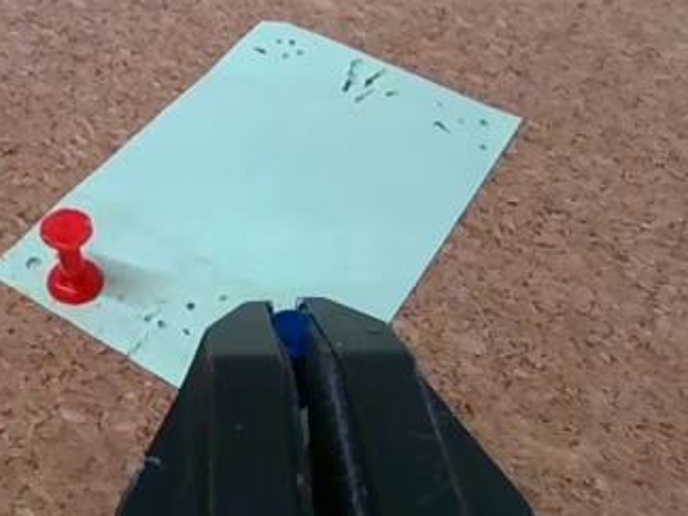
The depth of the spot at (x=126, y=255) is 116 mm.
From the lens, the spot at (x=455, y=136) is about 143 mm away.
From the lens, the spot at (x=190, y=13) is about 156 mm away.
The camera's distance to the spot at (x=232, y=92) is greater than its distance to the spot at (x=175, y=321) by 33 mm.
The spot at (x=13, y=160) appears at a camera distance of 125 mm.
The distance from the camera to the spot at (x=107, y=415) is 99 mm.
